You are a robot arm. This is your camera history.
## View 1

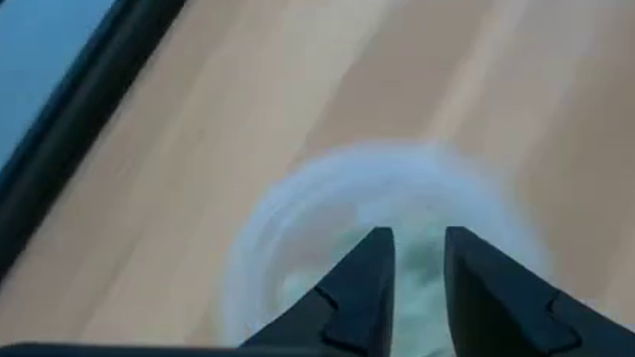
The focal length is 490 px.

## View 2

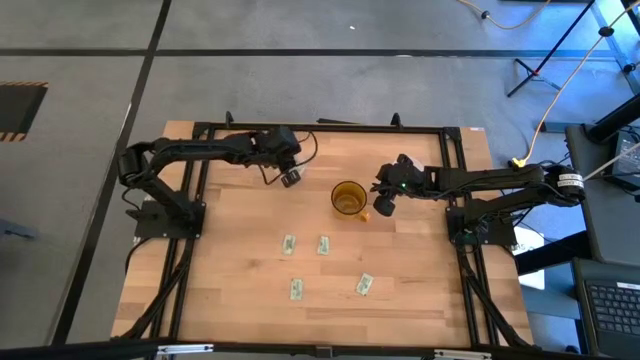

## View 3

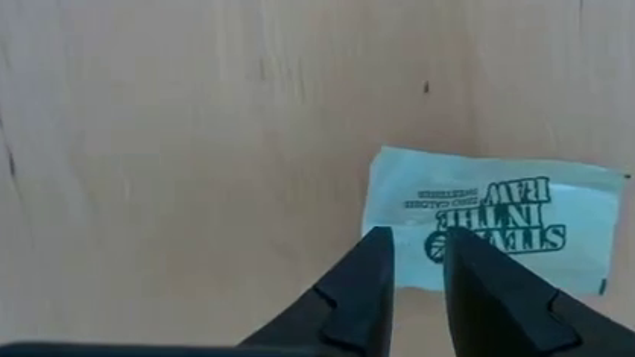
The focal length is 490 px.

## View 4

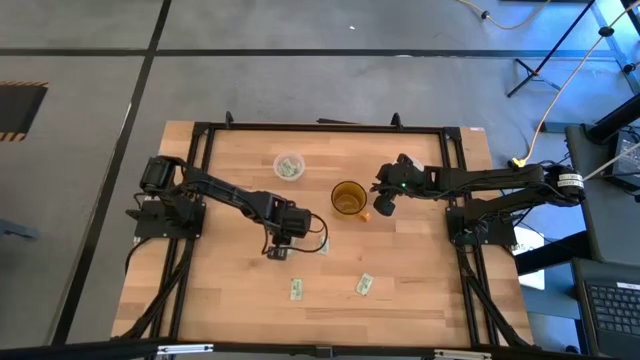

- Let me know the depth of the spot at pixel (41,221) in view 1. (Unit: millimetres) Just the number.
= 246
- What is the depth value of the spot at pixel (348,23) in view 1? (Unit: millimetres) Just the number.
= 233
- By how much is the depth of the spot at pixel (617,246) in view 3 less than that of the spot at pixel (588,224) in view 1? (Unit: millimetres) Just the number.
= 76
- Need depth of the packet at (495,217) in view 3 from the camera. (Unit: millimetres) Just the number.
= 111
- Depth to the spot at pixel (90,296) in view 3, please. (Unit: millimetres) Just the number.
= 128
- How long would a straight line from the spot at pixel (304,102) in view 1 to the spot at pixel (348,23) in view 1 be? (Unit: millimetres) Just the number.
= 44
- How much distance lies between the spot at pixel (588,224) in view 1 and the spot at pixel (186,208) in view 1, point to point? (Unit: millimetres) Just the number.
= 175
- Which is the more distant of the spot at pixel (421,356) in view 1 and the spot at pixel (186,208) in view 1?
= spot at pixel (186,208) in view 1
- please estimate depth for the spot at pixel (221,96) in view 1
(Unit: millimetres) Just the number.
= 239
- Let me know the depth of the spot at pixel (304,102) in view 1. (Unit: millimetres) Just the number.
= 229
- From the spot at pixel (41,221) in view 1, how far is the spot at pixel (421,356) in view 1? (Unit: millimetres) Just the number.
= 187
